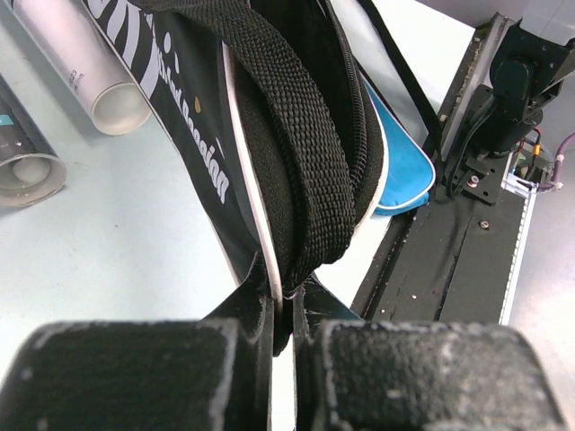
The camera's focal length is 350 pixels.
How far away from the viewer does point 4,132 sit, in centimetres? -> 30.0 centimetres
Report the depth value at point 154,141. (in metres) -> 0.389 metres
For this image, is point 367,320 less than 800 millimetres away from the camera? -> yes
